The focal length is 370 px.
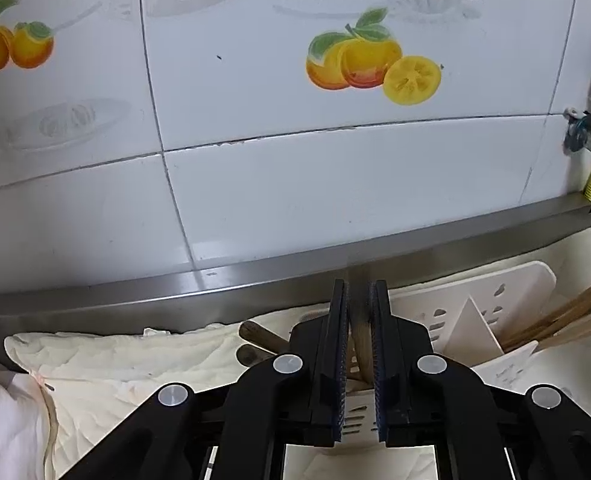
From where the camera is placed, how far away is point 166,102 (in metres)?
0.21

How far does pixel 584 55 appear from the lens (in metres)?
0.23

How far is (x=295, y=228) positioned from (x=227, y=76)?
0.14 m

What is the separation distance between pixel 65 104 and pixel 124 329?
0.19 m

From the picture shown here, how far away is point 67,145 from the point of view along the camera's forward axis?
0.21 m

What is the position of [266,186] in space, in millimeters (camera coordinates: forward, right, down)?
(271, -22, -39)

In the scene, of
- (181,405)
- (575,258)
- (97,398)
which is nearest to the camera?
(181,405)

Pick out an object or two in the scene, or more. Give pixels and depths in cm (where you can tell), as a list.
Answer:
- white slotted utensil caddy (476, 296): 25.8 cm
- quilted cloth (127, 387): 31.4 cm
- thin wooden handle (359, 339)

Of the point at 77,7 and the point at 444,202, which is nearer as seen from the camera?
the point at 77,7

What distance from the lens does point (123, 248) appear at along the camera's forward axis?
28.0cm

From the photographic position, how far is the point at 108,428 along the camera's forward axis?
29.2cm

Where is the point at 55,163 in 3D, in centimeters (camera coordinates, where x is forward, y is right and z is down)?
(22.0, -17.4, -4.7)

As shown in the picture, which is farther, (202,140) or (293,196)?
(293,196)

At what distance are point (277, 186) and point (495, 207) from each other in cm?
22.8

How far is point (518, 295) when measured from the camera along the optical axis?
0.27 m

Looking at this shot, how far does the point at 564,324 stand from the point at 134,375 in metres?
0.36

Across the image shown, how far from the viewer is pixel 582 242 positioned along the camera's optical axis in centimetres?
37.1

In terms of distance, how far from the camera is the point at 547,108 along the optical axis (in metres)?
0.27
